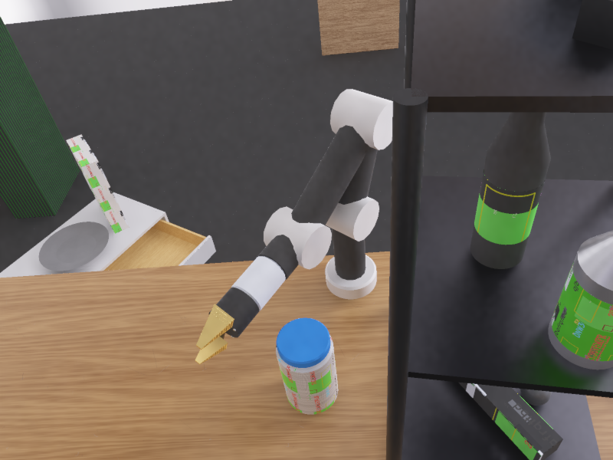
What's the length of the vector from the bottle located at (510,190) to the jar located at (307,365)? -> 36.5 cm
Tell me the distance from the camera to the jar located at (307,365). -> 70.3 cm
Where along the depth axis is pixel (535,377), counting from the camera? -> 47.9 cm
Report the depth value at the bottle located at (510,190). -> 50.1 cm
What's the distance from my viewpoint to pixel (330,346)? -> 73.2 cm
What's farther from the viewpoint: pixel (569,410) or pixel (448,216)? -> pixel (569,410)
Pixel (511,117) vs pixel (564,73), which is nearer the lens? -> pixel (564,73)
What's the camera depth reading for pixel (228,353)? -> 90.1 cm
